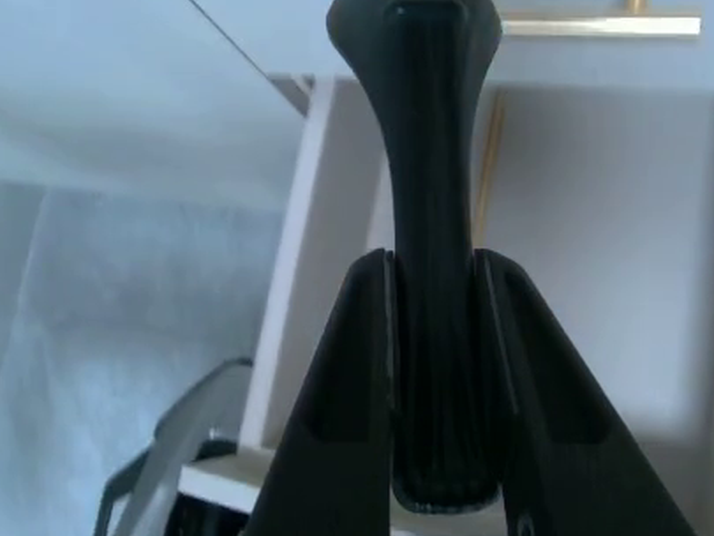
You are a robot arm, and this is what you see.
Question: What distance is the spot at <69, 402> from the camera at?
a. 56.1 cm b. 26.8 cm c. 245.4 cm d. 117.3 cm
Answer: d.

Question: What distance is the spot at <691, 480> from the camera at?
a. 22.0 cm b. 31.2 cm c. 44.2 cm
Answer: c.

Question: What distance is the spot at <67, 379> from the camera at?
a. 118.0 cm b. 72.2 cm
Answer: a.

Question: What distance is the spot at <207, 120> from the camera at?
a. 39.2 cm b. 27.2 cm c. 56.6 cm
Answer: c.

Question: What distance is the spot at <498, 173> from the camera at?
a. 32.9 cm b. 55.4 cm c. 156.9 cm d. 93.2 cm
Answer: b.

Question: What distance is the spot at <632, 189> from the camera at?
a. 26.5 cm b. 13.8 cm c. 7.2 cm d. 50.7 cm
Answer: d.

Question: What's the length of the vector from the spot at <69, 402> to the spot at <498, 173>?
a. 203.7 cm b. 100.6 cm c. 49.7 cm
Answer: b.

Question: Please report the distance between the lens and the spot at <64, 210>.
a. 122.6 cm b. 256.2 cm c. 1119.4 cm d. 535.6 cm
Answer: a.

